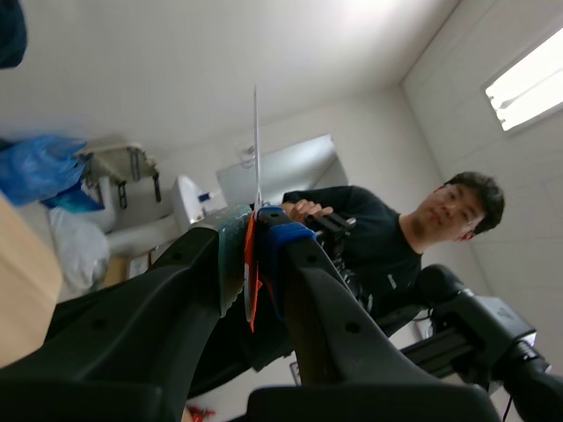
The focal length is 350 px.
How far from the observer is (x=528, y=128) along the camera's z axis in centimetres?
164.3

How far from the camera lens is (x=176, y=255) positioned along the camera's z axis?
0.087 m

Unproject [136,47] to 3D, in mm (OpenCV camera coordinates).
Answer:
(-586, -630, 1327)

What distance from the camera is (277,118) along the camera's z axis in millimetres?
2433

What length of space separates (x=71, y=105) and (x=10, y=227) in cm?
131.4

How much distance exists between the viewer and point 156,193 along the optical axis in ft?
7.669

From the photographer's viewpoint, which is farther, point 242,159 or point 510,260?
point 242,159

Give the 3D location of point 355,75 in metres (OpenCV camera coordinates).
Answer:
(0.443, -0.862, 2.202)

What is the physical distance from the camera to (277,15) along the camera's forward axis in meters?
1.422

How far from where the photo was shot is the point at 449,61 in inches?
78.48

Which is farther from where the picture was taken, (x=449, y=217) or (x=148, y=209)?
(x=148, y=209)

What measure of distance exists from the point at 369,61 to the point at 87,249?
1979 mm

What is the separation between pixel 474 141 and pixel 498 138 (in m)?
0.195

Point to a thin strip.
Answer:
(257, 158)

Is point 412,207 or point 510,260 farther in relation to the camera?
point 412,207

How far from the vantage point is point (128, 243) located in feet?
7.159

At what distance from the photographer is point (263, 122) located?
241.6 centimetres

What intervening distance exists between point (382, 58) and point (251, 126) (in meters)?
0.956
